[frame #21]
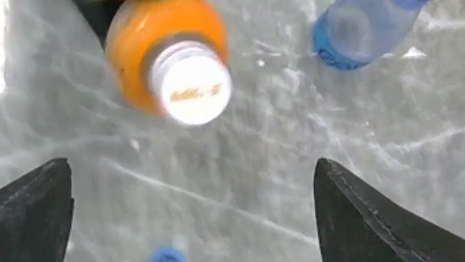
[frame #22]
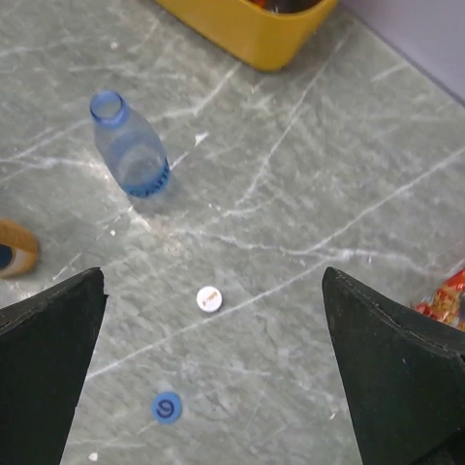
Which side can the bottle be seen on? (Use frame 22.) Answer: Left
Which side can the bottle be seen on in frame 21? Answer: Right
